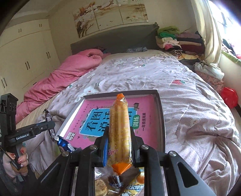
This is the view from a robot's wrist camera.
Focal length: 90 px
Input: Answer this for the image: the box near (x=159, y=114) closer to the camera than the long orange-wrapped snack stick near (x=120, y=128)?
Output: No.
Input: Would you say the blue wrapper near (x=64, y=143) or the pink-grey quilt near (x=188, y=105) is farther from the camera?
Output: The pink-grey quilt.
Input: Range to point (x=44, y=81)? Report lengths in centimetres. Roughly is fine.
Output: 64 cm.
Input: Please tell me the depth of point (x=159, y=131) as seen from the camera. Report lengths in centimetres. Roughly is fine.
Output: 21 cm.
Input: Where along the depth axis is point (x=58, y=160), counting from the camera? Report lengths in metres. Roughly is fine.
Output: 0.05 m.
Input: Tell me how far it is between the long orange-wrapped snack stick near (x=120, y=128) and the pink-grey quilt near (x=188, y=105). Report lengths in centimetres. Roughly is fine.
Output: 26 cm.
